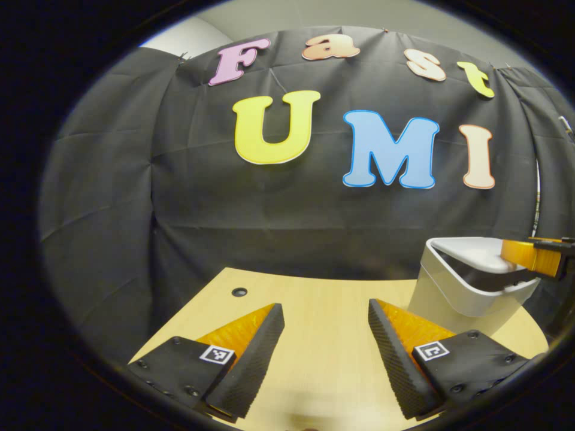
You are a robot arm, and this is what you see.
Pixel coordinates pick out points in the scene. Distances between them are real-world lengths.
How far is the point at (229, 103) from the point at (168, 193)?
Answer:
Approximately 58.4 centimeters.
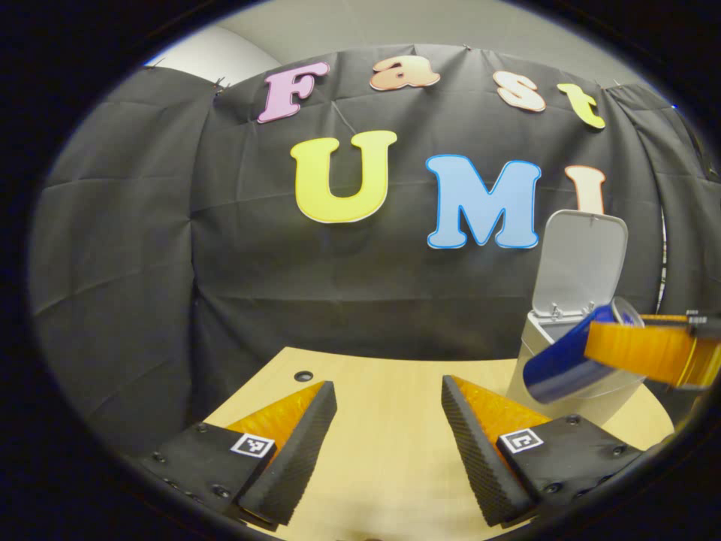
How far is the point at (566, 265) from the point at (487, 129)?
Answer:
Approximately 67.6 centimeters.
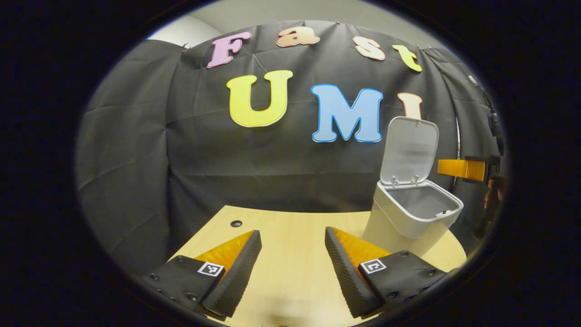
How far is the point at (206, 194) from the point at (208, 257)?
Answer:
Approximately 89.7 centimeters.
